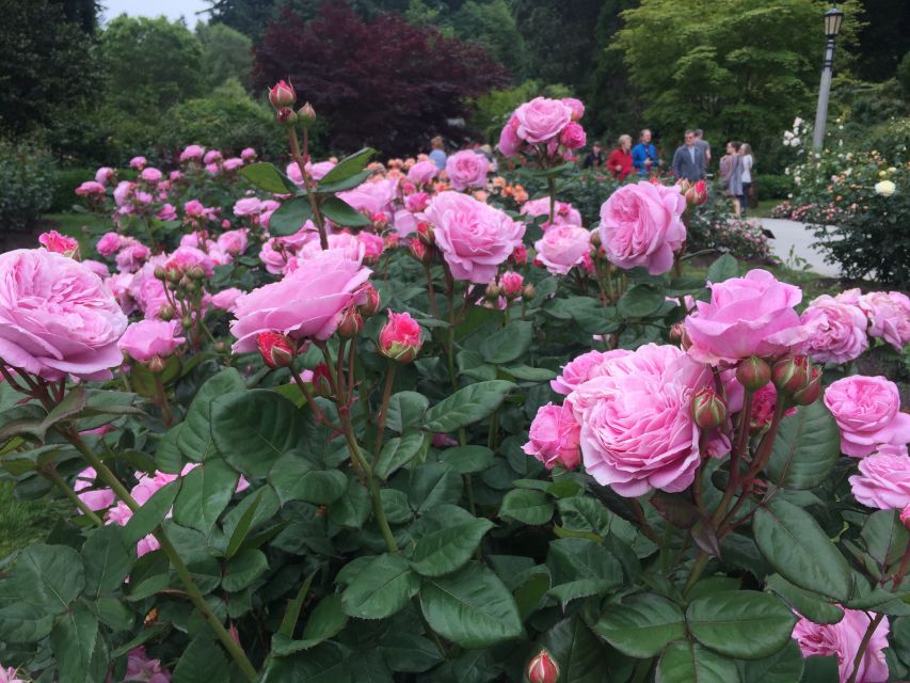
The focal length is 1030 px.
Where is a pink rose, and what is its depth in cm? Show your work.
Position in the image: (641, 421)
Edge pixels: (628, 496), (653, 344)
Span in pixels = √((653 − 628)² + (496 − 344)²) = 154 px
True span ≈ 10.4 cm
Distance = focal length × true span ÷ span in pixels = 1030 × 10.4 ÷ 154 = 69.6 cm
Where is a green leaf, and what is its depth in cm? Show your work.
Position in the image: (740, 623)
Edge pixels: (686, 617), (792, 629)
Span in pixels = √((792 − 686)² + (629 − 617)²) = 107 px
True span ≈ 7.1 cm
Distance = focal length × true span ÷ span in pixels = 1030 × 7.1 ÷ 107 = 68.3 cm
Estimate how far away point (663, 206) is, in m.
0.759
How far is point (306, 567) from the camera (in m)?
0.734
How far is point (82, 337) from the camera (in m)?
0.702
